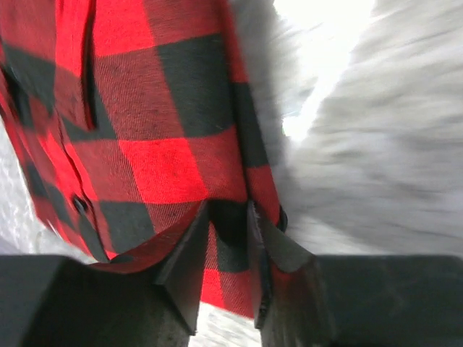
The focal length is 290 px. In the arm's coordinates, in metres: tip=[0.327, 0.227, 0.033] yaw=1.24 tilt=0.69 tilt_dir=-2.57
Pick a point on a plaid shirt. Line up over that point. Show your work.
Plaid shirt: pixel (127, 108)
Spot straight below the gripper: (227, 207)
Error right in the image: about -0.046 m
Error up in the image: about 0.050 m
Image right, in the arm's axes = (cos(yaw), sin(yaw)) = (cos(1.24), sin(1.24)) = (0.325, 0.946)
Image up, in the arm's axes = (-sin(yaw), cos(yaw)) = (-0.946, 0.325)
Move = error right * image right + error up * image up = -0.046 * (0.325, 0.946) + 0.050 * (-0.946, 0.325) = (-0.062, -0.027) m
Goal = tip + move = (0.327, 0.227) + (-0.062, -0.027) = (0.265, 0.200) m
Distance to move = sqrt((-0.062)^2 + (-0.027)^2) = 0.068 m
Lined up already (within 0.02 m)? 0.068 >= 0.02, so no
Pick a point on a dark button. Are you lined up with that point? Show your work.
Dark button: pixel (79, 204)
Spot straight below the gripper: (227, 207)
Error right in the image: about -0.113 m
Error up in the image: about -0.026 m
Image right, in the arm's axes = (cos(yaw), sin(yaw)) = (cos(1.24), sin(1.24)) = (0.325, 0.946)
Image up, in the arm's axes = (-sin(yaw), cos(yaw)) = (-0.946, 0.325)
Move = error right * image right + error up * image up = -0.113 * (0.325, 0.946) + (-0.026) * (-0.946, 0.325) = (-0.012, -0.115) m
Goal = tip + move = (0.327, 0.227) + (-0.012, -0.115) = (0.315, 0.112) m
Distance to move = sqrt((-0.012)^2 + (-0.115)^2) = 0.116 m
Lined up (within 0.02 m)? 0.116 >= 0.02, so no
